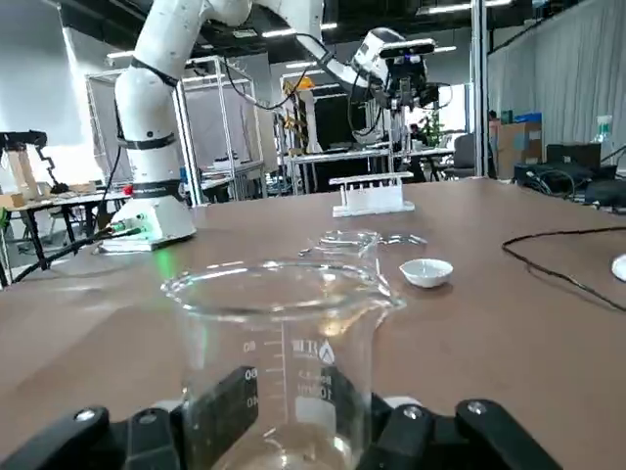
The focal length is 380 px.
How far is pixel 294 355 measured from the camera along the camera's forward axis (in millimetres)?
119

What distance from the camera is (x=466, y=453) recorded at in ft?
0.35

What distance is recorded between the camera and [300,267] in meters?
0.18

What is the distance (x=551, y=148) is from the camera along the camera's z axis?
133.8cm

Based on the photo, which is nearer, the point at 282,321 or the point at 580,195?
the point at 282,321

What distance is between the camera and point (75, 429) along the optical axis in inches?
4.10

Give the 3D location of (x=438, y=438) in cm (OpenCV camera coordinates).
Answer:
(3.6, 5.8, 10.9)

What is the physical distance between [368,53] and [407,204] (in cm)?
40.1

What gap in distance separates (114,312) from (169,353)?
18.1 cm

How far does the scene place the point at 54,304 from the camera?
58.8 cm

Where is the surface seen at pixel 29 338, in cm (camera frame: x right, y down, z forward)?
(-36.1, 12.9, 47.6)

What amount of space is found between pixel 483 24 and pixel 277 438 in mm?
1581

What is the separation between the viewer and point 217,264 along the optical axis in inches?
28.19

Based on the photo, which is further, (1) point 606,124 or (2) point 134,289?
(1) point 606,124

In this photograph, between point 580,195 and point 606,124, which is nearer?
point 580,195

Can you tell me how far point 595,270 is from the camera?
0.50m

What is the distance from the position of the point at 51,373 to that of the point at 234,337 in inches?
15.02

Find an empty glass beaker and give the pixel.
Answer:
[278,344]
